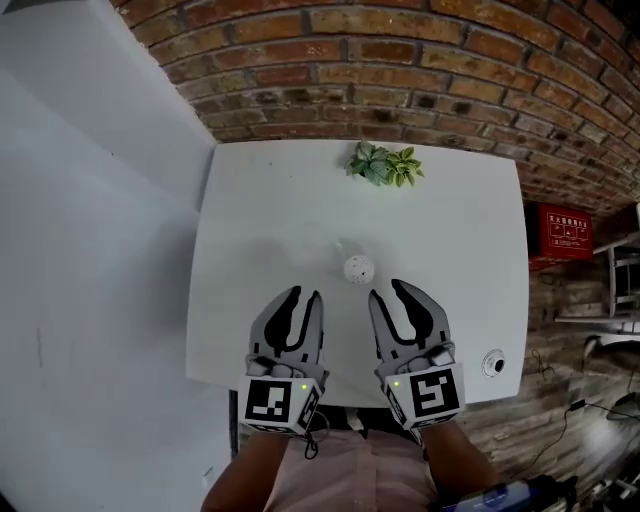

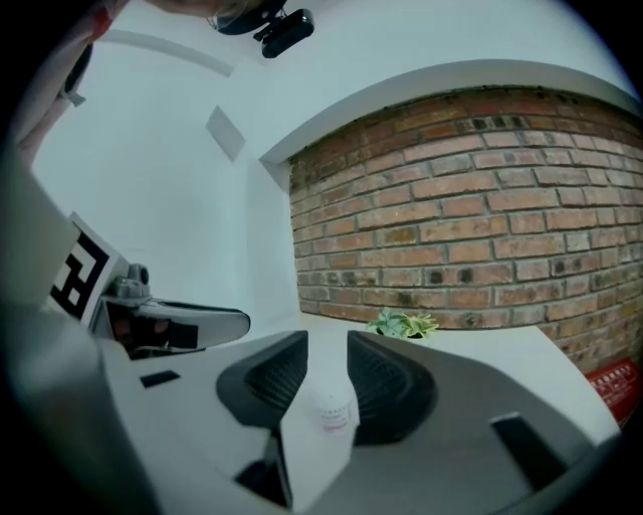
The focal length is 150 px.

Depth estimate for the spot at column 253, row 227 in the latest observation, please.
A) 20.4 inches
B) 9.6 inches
A
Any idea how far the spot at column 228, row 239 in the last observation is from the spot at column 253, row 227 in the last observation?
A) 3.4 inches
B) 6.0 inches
B
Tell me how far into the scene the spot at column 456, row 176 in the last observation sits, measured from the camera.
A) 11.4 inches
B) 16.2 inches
A
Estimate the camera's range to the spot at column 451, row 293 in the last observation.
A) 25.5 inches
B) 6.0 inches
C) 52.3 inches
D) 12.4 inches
D
